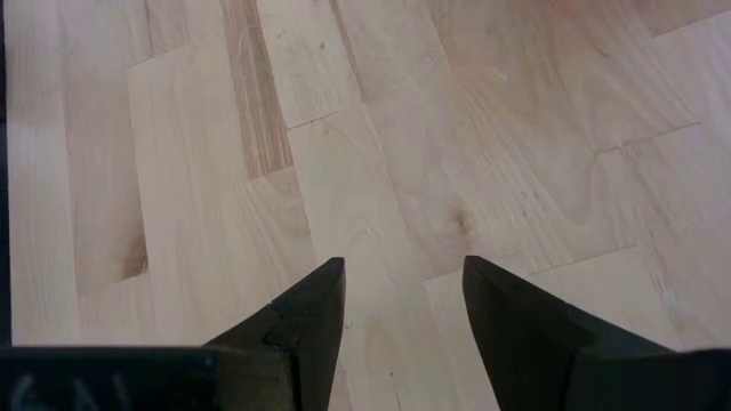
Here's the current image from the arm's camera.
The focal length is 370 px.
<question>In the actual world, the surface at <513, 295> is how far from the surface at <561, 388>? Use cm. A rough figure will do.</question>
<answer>2 centimetres</answer>
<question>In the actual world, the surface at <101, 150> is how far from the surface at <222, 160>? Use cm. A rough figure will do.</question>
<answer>8 centimetres</answer>
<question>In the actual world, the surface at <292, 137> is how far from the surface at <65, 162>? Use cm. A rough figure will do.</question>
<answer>15 centimetres</answer>
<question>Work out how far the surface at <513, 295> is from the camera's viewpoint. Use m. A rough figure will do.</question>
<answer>0.08 metres</answer>
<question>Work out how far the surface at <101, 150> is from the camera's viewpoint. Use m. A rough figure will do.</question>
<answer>0.22 metres</answer>
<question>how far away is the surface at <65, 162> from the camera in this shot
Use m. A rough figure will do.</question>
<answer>0.23 metres</answer>
